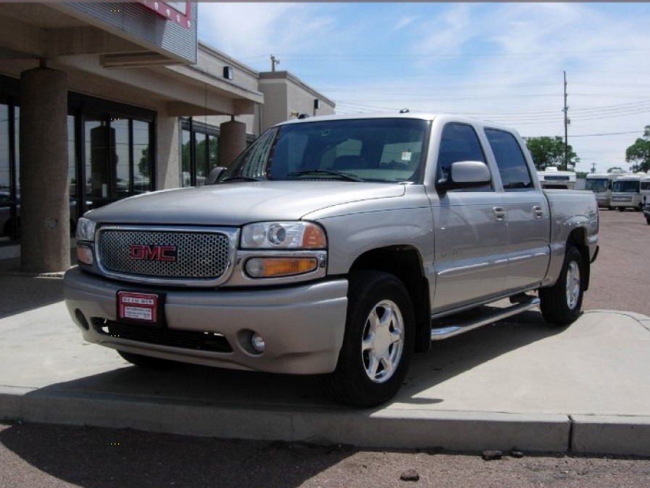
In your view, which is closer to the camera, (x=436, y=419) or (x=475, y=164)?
(x=436, y=419)

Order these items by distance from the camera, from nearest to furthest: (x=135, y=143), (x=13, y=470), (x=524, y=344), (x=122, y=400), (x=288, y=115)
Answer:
(x=13, y=470) → (x=122, y=400) → (x=524, y=344) → (x=135, y=143) → (x=288, y=115)

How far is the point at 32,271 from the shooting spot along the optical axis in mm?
10685

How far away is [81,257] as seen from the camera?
4710mm

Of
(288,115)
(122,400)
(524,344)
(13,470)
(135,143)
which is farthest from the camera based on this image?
(288,115)

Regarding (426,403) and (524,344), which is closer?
(426,403)

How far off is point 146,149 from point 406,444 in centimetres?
1441

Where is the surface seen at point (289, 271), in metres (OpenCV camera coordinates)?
(-0.18, 0.14, 3.91)

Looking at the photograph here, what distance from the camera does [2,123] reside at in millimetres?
12523

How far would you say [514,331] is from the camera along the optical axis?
22.6ft

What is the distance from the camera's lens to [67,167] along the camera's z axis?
10.8 meters

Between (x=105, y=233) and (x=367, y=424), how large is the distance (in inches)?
75.3

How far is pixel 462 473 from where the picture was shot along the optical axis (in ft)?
12.6

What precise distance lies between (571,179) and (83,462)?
44006mm

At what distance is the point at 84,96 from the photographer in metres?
14.5

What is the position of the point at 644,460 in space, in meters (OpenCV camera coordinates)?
(1.75, 1.18, 4.06)

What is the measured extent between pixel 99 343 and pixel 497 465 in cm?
243

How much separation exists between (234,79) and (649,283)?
47.6 feet

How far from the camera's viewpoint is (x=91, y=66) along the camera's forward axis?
12243 mm

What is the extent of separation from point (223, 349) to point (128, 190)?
13559 millimetres

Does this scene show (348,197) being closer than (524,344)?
Yes

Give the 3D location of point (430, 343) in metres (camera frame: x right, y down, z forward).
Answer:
(0.70, 0.66, 4.94)

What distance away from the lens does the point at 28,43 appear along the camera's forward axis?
1015cm
